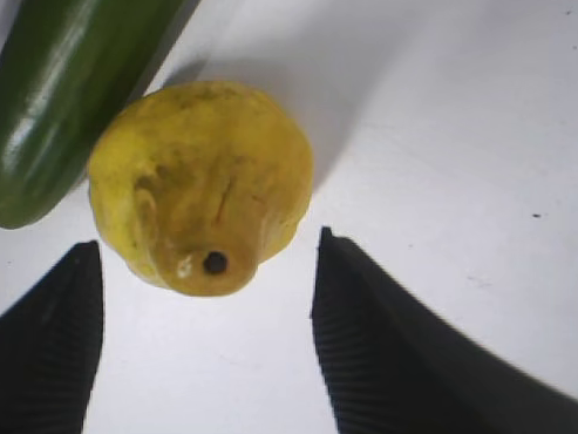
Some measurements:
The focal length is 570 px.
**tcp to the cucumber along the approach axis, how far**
It's 8.4 cm.

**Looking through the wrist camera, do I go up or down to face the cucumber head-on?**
Up, in the camera frame.

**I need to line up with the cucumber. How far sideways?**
Looks like 3.6 cm to the left.

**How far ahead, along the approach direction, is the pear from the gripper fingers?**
3.1 cm ahead.

